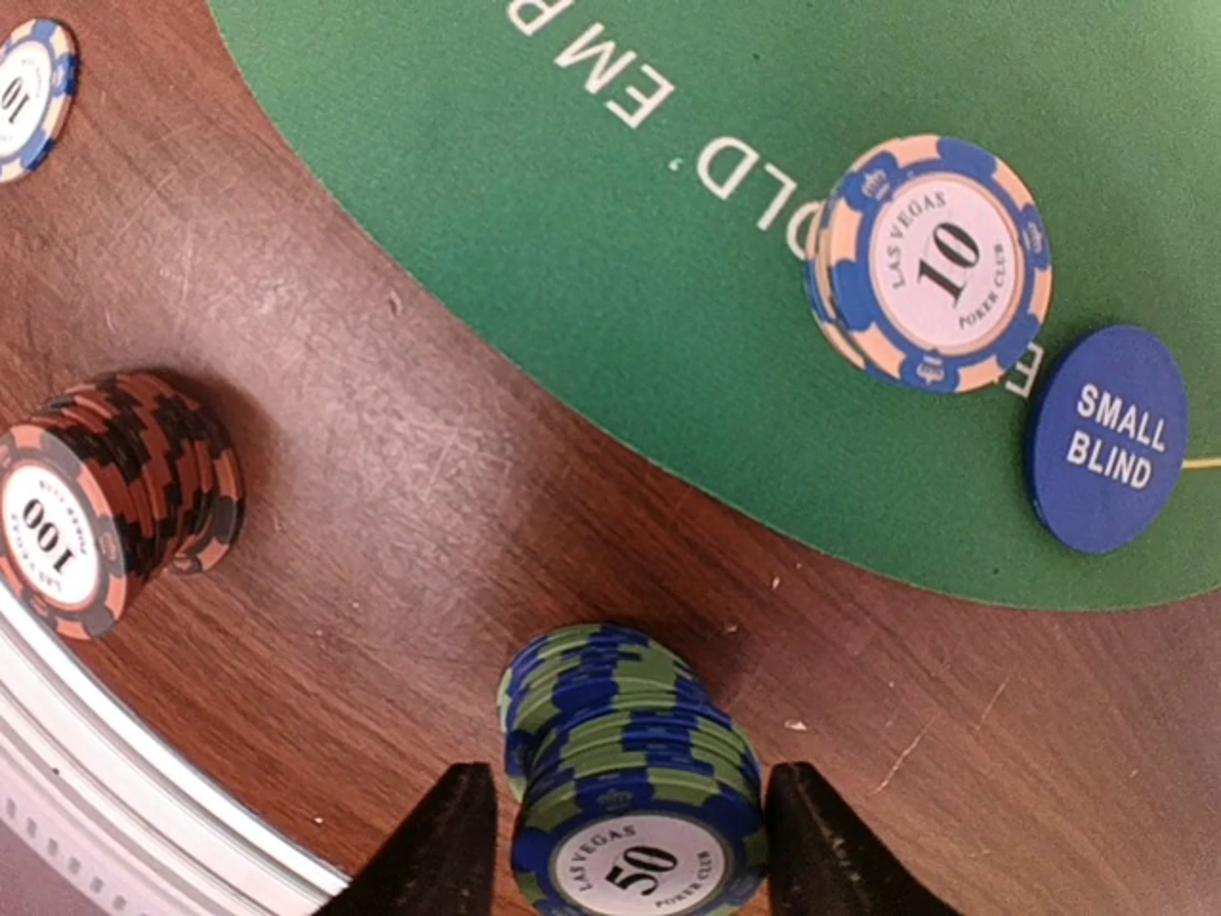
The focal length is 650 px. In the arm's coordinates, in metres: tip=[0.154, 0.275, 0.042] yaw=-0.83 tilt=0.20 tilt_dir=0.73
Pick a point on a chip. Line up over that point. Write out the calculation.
Chip: pixel (1109, 430)
Where the gripper would land: (630, 800)
Gap right in the picture ~ 0.100 m
Gap up in the picture ~ 0.053 m
Picture right, in the arm's axes = (cos(yaw), sin(yaw)) = (cos(-0.83), sin(-0.83)) = (0.675, -0.738)
Picture up, in the arm's axes = (-sin(yaw), cos(yaw)) = (0.738, 0.675)
Move = gap right * picture right + gap up * picture up = 0.100 * (0.675, -0.738) + 0.053 * (0.738, 0.675) = (0.107, -0.038) m
New position = tip + move = (0.154, 0.275) + (0.107, -0.038) = (0.261, 0.237) m
Distance to move = sqrt(0.107**2 + (-0.038)**2) = 0.114 m
Lined up before moving (within 0.02 m)? 0.114 >= 0.02, so no
